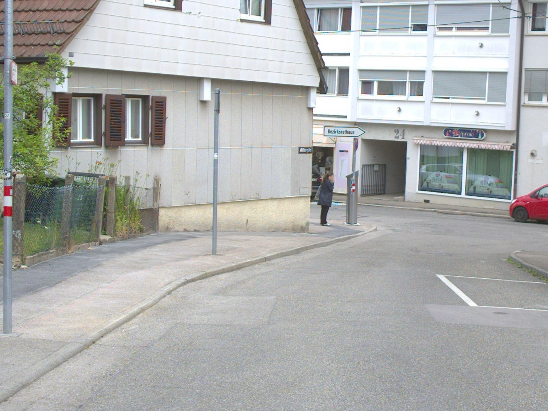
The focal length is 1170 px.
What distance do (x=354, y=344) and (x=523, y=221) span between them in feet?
113

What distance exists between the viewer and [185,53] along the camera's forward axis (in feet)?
83.0

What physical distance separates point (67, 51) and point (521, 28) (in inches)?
1205

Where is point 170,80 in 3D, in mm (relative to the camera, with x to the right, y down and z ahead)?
(-2234, -2672, 25262)

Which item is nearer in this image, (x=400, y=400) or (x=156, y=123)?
(x=400, y=400)

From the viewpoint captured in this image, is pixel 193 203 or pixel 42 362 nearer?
pixel 42 362

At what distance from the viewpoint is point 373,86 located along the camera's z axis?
172 ft

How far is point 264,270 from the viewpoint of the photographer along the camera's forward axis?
20065 millimetres

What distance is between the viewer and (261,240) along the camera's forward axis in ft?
84.7

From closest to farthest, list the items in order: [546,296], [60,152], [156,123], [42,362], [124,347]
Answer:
[42,362], [124,347], [546,296], [60,152], [156,123]

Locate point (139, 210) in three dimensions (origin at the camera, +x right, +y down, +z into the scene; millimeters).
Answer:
(-2661, 96, 23241)

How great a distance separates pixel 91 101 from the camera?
23.7m

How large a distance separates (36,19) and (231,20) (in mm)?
4784

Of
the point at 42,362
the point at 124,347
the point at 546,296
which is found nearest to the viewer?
the point at 42,362

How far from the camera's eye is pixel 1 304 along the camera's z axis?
12745 mm

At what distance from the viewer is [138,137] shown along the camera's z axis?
81.6 ft

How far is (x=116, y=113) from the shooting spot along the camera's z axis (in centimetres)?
2395

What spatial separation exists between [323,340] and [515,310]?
4624 mm

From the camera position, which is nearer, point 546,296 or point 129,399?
point 129,399

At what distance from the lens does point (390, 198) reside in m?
52.3

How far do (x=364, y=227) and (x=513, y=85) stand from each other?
44.8ft

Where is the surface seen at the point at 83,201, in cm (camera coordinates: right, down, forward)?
(-307, -6, 1894)

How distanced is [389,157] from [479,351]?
4298 centimetres
